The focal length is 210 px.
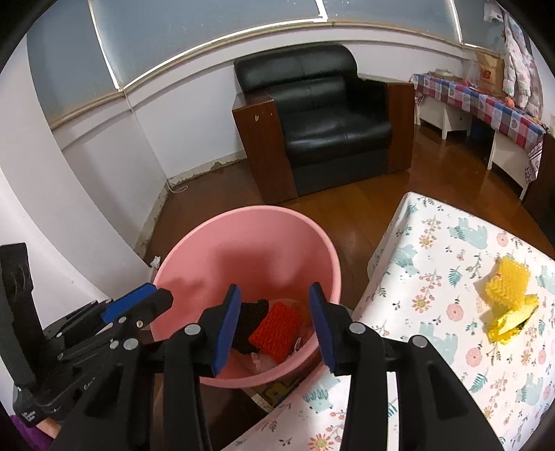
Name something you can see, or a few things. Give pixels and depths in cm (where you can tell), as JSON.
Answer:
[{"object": "worktop", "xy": [434, 277], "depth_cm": 18.8}, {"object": "pink bin", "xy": [243, 225], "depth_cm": 30.1}, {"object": "yellow foam net", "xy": [507, 282]}]

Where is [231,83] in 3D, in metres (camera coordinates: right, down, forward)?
(-0.323, -1.076, 1.211)

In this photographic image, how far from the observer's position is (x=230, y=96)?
128.0 centimetres

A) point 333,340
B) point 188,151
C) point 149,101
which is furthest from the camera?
point 188,151

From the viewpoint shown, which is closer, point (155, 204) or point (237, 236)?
point (237, 236)

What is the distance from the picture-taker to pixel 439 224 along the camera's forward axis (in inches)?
8.76

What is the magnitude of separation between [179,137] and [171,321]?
1.608 metres

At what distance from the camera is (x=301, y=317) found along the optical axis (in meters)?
0.344

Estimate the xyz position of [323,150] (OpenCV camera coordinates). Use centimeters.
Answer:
(21.1, -38.3, 89.2)

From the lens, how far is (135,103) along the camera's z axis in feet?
3.608

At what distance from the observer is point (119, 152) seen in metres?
1.033

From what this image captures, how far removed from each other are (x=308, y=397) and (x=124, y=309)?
174 mm

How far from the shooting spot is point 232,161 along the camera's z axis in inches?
65.14

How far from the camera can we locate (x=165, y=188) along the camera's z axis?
5.158 feet

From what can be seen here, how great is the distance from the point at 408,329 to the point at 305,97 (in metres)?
1.304

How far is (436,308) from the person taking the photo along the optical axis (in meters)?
0.166

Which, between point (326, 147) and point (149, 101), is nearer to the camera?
point (326, 147)

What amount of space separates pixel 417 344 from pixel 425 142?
1839mm
